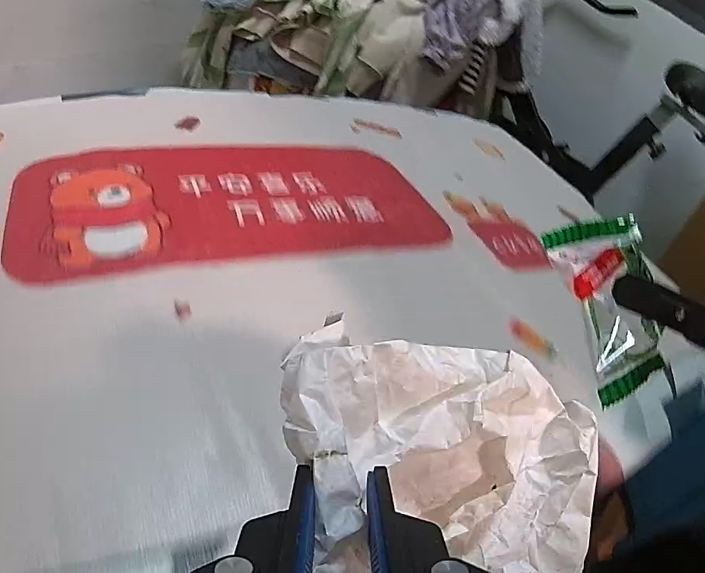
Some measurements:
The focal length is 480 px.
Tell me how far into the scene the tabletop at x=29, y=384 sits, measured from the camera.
20.4 cm

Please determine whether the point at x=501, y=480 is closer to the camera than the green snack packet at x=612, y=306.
yep

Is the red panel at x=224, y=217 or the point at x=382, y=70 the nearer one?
the red panel at x=224, y=217

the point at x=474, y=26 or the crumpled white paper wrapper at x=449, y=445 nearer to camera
the crumpled white paper wrapper at x=449, y=445

